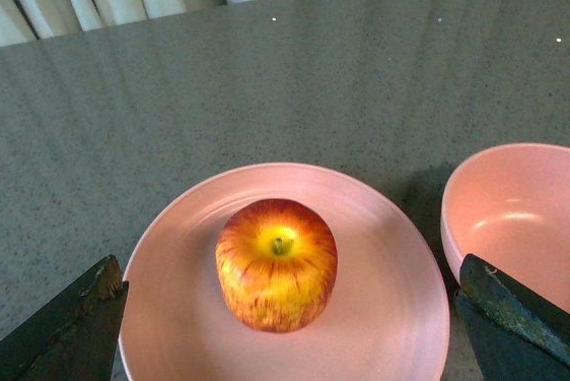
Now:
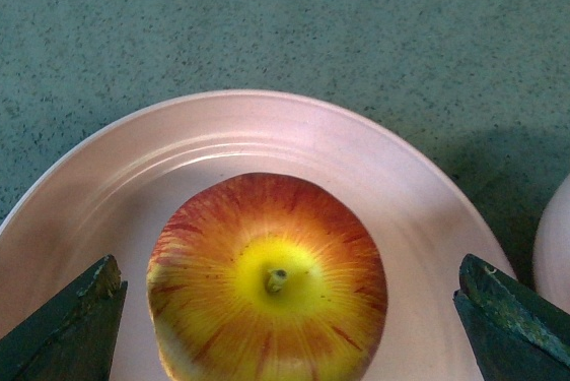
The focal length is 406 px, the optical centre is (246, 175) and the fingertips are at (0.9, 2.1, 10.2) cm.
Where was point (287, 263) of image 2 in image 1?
[282, 236]
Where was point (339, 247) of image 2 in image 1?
[306, 225]
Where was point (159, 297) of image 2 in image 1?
[222, 256]
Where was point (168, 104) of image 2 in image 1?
[216, 177]
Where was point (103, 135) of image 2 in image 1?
[181, 199]
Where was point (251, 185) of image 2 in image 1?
[261, 203]
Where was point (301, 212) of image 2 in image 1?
[287, 212]
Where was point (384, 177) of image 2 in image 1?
[352, 205]
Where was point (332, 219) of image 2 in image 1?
[302, 214]
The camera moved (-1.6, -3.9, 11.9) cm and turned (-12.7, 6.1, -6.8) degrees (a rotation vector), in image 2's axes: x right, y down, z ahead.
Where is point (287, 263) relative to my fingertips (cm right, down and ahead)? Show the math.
In image 1: (282, 236)
Lens distortion: small
With the camera's turn undone = (282, 236) rotated by (12.7, -6.1, 6.8) degrees = (236, 147)
Shift in y = 147 − 263 = -116 px
Pixels from centre = 147 − 175 = -28 px
Depth = (focal length × move down − pixels from centre × move ahead) / shift = (406 × (-3.9) − (-28) × 11.9) / (-116) = (-1583.4 − (-333.2)) / (-116) = -1250.2 / (-116) = 10.8 cm
Right of the camera = (x − centre x) × depth / focal length = (287 − 246) × 10.8 / 406 = 1.1 cm
Down from the camera = (y − centre y) × depth / focal length = (263 − 175) × 10.8 / 406 = 2.3 cm
From the fingertips = (right, down, depth) − fingertips = (1.1, 2.3, 10.8) − (0.9, 2.1, 10.2) = (0.2, 0.2, 0.6) cm
Would closing now pinch that exact spot? yes
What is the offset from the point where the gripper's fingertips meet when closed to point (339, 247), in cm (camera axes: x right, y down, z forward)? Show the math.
In image 1: (306, 225)
Lens distortion: small
With the camera's turn undone = (306, 225) rotated by (12.7, -6.1, 6.8) degrees = (261, 139)
Shift in y = 139 − 247 = -108 px
Pixels from centre = 139 − 175 = -36 px
Depth = (focal length × move down − pixels from centre × move ahead) / shift = (406 × (-3.9) − (-36) × 11.9) / (-108) = (-1583.4 − (-428.4)) / (-108) = -1155 / (-108) = 10.7 cm
Right of the camera = (x − centre x) × depth / focal length = (339 − 246) × 10.7 / 406 = 2.5 cm
Down from the camera = (y − centre y) × depth / focal length = (247 − 175) × 10.7 / 406 = 1.9 cm
From the fingertips = (right, down, depth) − fingertips = (2.5, 1.9, 10.7) − (0.9, 2.1, 10.2) = (1.6, -0.2, 0.5) cm
Would closing now pinch that exact spot? maybe
